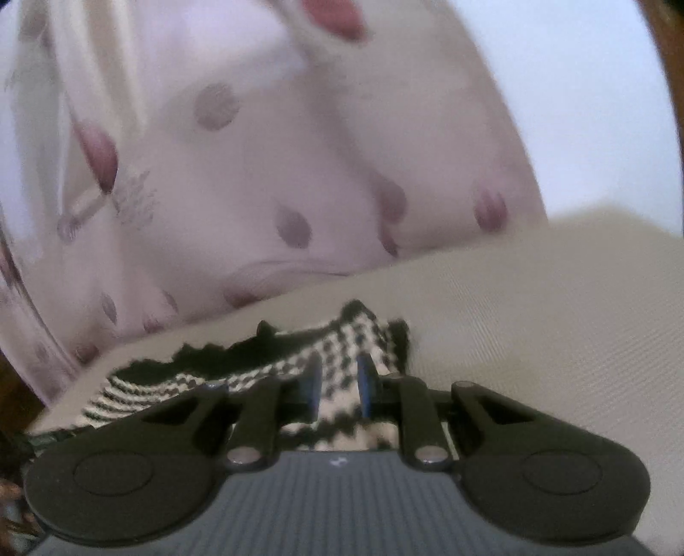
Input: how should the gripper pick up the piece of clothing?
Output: pinch a raised fold gently
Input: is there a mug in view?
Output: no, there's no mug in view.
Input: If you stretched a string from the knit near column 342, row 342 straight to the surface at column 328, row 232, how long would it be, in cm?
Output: Approximately 26.6 centimetres.
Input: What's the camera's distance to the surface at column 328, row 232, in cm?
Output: Approximately 48.1 centimetres.
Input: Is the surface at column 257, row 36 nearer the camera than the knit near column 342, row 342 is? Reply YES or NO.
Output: NO.
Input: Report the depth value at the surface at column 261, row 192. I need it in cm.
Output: Approximately 45.6 centimetres.
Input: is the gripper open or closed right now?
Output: it's open
